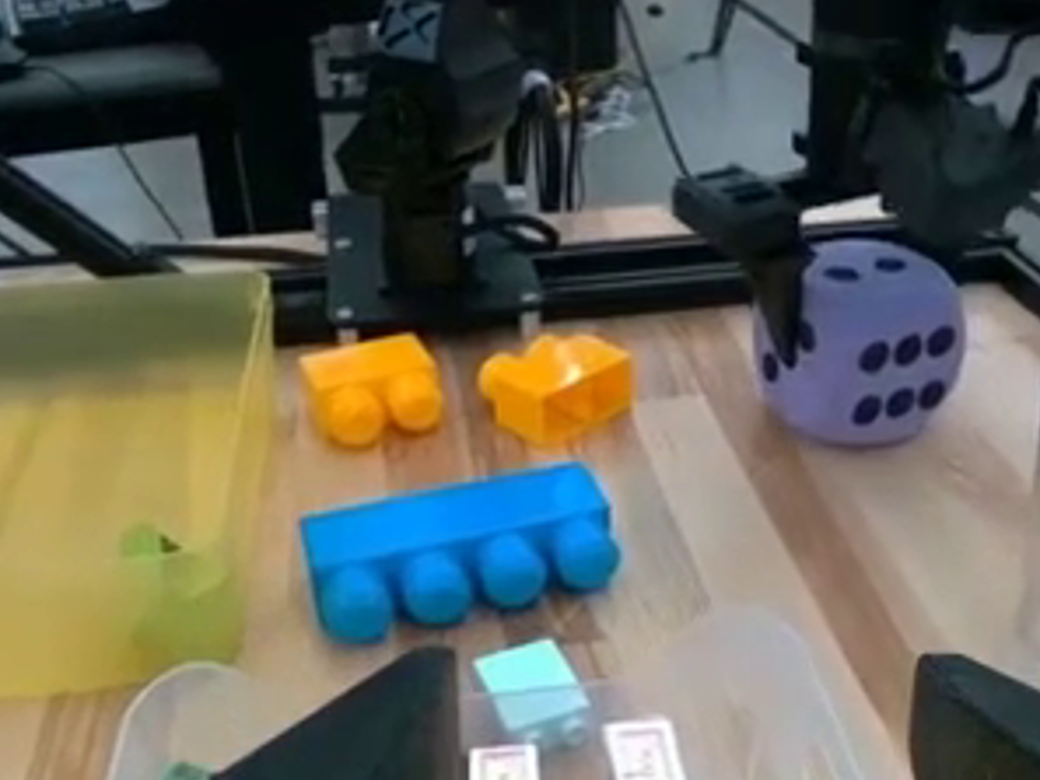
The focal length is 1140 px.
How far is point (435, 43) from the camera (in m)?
0.59
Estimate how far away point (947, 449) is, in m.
0.58
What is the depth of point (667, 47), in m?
4.23
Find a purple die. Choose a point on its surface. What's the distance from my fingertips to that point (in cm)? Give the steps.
Where the fingertips would meet: pixel (692, 693), depth ≈ 10.9 cm
Purple die: pixel (866, 386), depth ≈ 55.1 cm
Forward = object depth − fingertip depth = 55.1 − 10.9 = 44.2 cm
Right of the fingertips ≈ 12.7 cm
Down from the fingertips ≈ -7.3 cm
Total distance = √(forward² + right² + down²) = √(44.2² + 12.7² + (-7.3)²) = 46.6 cm
